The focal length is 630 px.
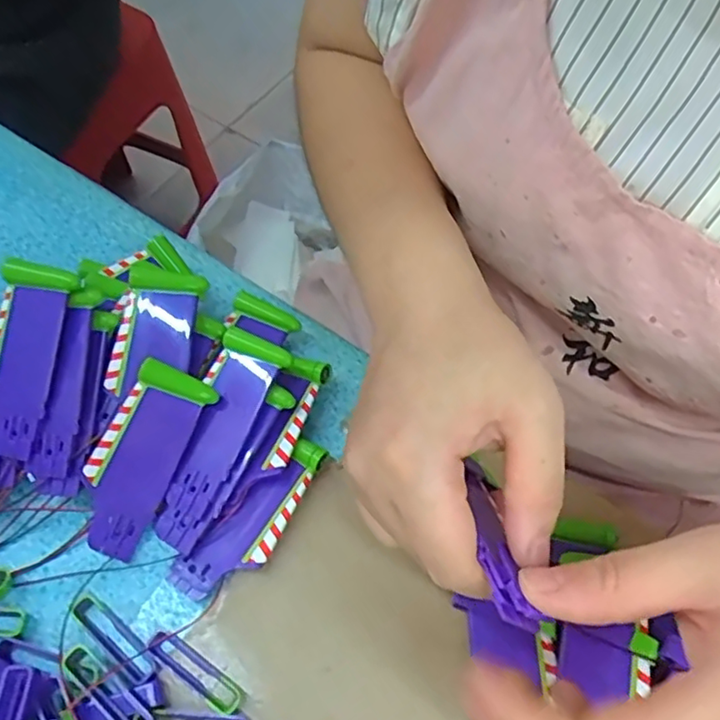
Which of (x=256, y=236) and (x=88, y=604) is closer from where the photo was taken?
(x=88, y=604)

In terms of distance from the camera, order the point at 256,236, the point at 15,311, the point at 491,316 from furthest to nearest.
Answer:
the point at 256,236 → the point at 15,311 → the point at 491,316

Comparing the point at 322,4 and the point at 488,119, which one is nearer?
the point at 488,119

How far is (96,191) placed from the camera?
392 millimetres

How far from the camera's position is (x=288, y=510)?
300 mm

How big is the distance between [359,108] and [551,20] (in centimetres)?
13.1

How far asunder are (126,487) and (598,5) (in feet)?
0.898

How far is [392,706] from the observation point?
272 millimetres

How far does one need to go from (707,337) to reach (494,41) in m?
0.136

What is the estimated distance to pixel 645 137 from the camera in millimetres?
219

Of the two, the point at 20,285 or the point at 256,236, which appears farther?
the point at 256,236

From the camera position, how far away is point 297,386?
1.052 feet

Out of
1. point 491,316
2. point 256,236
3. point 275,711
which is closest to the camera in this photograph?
point 491,316

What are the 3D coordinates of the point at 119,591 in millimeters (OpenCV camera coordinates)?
(-110, 106, 287)

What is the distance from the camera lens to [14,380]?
0.294 m

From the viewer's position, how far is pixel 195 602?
28.5 cm

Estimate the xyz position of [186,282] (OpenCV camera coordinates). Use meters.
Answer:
(-0.086, -0.038, 0.311)

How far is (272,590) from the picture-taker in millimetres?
292

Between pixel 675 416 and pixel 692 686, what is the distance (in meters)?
0.166

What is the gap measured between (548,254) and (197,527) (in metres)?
0.199

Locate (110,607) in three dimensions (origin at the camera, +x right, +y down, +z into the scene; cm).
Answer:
(-11.3, 11.2, 28.4)

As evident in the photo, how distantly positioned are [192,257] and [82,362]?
106mm

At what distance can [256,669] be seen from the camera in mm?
276
